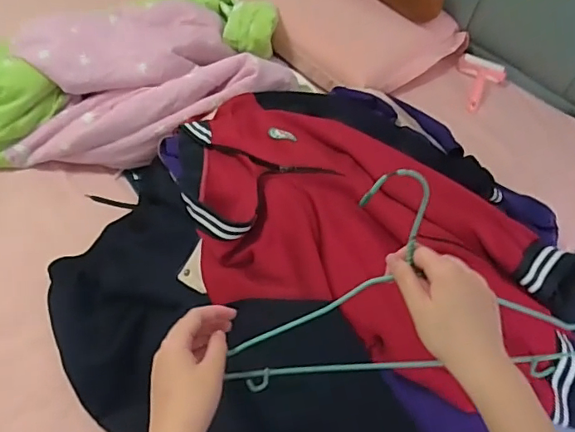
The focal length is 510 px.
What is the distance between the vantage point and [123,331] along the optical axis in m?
0.766

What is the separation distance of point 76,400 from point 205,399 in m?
0.447

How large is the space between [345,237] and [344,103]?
0.469 m

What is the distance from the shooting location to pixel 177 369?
0.398m

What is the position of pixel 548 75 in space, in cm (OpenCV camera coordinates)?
(63.4, -34.3, 127.2)

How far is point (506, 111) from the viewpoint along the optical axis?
1227mm

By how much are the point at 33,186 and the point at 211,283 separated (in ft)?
1.709

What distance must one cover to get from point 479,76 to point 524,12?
172 mm

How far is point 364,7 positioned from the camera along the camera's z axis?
47.86 inches

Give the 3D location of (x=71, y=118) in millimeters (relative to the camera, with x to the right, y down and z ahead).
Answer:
(-414, -187, 963)

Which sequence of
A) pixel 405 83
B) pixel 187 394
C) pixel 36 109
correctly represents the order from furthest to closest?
1. pixel 405 83
2. pixel 36 109
3. pixel 187 394

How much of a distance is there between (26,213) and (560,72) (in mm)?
1241

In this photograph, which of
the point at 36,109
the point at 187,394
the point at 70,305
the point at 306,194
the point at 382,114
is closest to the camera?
the point at 187,394

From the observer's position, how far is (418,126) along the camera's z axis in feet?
3.644

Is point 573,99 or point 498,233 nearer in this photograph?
point 498,233

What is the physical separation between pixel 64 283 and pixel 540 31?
118.0cm

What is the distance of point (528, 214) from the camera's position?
100.8 centimetres

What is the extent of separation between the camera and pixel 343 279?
647 millimetres

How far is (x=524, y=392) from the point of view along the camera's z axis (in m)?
0.380

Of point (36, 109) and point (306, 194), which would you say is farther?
point (36, 109)

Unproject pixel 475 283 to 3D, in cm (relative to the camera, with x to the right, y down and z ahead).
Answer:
(15.0, 5.4, 41.8)

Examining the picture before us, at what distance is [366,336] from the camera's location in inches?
24.65

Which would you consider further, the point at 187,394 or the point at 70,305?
the point at 70,305
